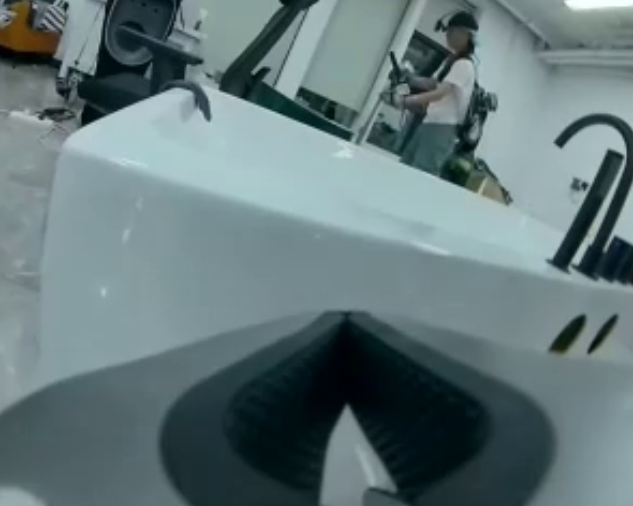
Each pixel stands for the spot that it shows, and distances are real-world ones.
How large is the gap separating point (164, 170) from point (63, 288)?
0.11 m

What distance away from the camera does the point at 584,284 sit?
0.40 m

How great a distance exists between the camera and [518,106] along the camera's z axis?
3293mm

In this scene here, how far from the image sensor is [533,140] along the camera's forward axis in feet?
11.15

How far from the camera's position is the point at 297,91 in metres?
2.84

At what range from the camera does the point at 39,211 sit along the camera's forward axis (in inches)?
33.14

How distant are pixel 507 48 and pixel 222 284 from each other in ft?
13.89

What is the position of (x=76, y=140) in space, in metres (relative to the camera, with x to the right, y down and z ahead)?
(-0.143, -0.056, 0.158)

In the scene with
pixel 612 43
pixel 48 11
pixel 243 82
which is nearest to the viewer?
pixel 243 82

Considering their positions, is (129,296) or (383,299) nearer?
(129,296)

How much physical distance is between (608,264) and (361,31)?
10.216ft

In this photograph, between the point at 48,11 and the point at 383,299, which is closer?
the point at 383,299

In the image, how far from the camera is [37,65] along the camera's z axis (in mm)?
1981

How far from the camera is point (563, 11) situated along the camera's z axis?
223.5 centimetres

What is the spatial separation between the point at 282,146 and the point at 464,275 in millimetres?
627

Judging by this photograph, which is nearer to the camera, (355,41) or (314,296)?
(314,296)

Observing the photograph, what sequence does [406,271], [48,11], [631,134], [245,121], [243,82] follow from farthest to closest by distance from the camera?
[48,11] → [243,82] → [245,121] → [631,134] → [406,271]

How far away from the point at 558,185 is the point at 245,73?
369.2 cm

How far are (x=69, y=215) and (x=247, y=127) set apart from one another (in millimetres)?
633

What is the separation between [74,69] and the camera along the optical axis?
188.4 centimetres

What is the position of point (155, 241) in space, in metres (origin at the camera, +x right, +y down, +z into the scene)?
(-0.098, -0.003, 0.190)

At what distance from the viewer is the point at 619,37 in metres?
2.10

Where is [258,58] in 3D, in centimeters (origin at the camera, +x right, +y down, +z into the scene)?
(-20.4, -63.2, 92.8)
